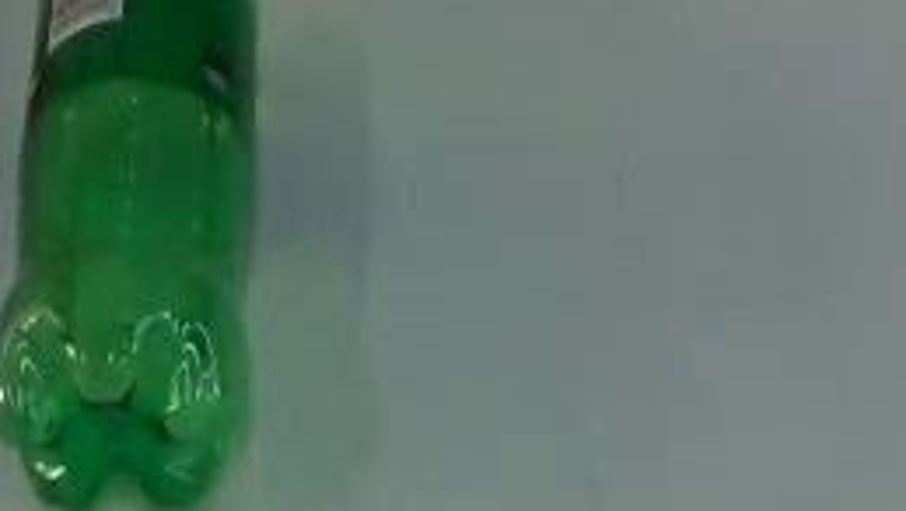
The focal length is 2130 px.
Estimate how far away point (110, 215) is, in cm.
50.1
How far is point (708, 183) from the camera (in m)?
0.574
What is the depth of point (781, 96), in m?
0.596
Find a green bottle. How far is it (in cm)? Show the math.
Position in the image: (120, 351)
Edge pixels: (22, 161), (249, 165)
Apparent size = √((249 - 22)² + (165 - 161)²) = 227 px
Physical size ≈ 5.6 cm
Distance = focal length × physical size / apparent size = 2130 × 5.6 / 227 = 52.5 cm
